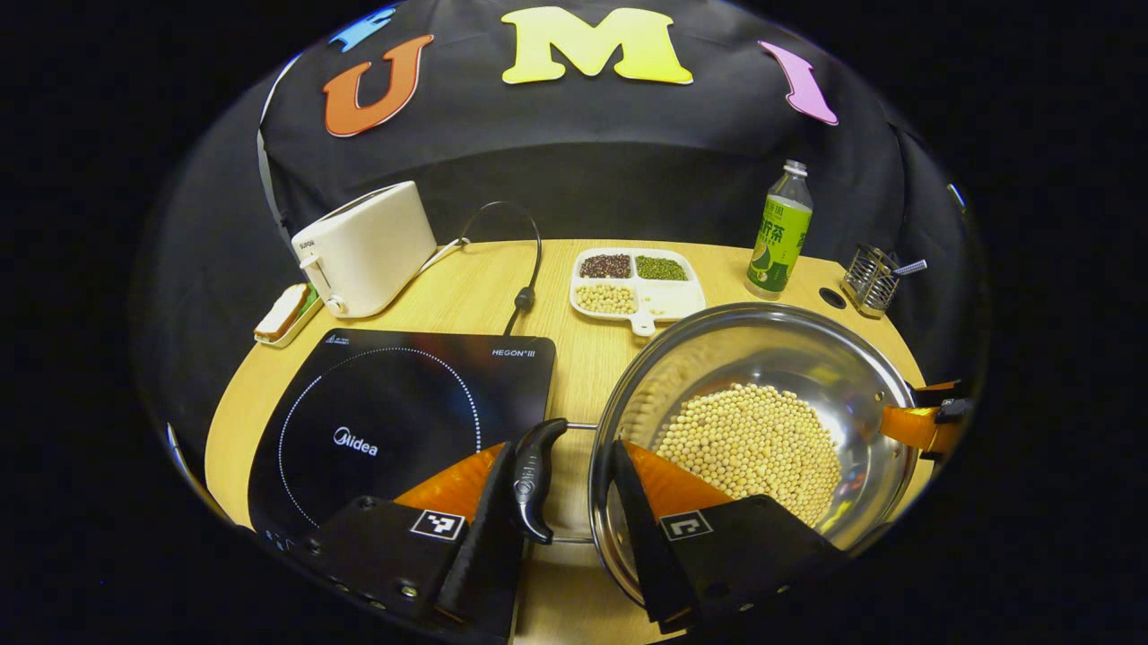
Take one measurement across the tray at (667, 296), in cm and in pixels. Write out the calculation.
True size ≈ 17.0 cm
Edges: (569, 288), (703, 295)
Size in pixels = √((703 - 569)² + (295 - 288)²) = 134 px
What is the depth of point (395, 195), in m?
0.33
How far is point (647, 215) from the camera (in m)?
0.51
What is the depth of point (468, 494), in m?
0.09
